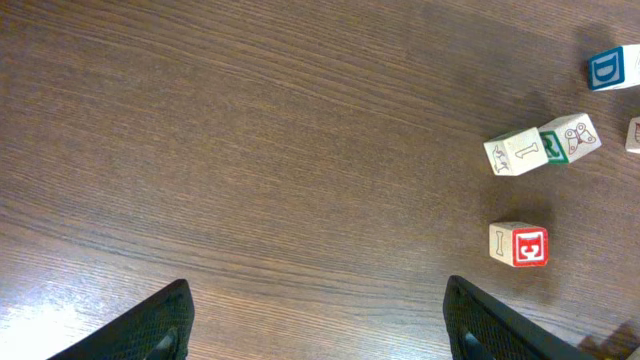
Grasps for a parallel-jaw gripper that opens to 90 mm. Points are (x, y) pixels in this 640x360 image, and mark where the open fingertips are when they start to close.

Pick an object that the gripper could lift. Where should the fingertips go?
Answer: [[506, 275], [519, 206]]

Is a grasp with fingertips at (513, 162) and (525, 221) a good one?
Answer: No

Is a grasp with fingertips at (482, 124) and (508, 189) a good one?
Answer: Yes

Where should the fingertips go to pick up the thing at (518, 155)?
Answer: [[502, 108], [513, 196]]

